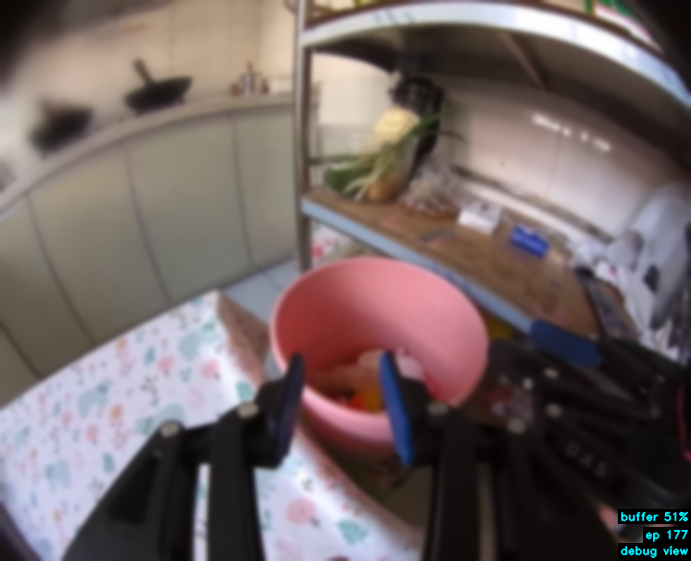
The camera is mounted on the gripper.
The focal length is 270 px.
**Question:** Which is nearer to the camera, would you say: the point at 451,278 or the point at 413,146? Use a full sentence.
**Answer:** Between the point at 451,278 and the point at 413,146, the one that comes first in depth is the point at 451,278.

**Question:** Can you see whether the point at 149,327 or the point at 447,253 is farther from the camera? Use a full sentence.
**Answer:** For the point at 149,327 versus the point at 447,253, the deeper object is the point at 447,253.

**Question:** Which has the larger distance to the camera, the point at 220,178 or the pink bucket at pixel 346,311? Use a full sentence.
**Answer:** Between the point at 220,178 and the pink bucket at pixel 346,311, the greater distance from the camera belongs to the point at 220,178.

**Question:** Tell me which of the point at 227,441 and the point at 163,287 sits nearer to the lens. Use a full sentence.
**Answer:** Of the point at 227,441 and the point at 163,287, the lower depth value goes to the point at 227,441.

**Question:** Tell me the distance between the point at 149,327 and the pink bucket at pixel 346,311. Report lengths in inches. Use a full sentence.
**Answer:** The real-world distance between the point at 149,327 and the pink bucket at pixel 346,311 is approximately 10.6 inches.

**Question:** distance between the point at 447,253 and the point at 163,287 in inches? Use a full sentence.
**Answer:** The distance separating the point at 447,253 and the point at 163,287 is roughly 38.6 inches.

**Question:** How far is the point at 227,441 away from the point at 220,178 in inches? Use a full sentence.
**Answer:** The Euclidean distance from the point at 227,441 to the point at 220,178 measures 38.4 inches.

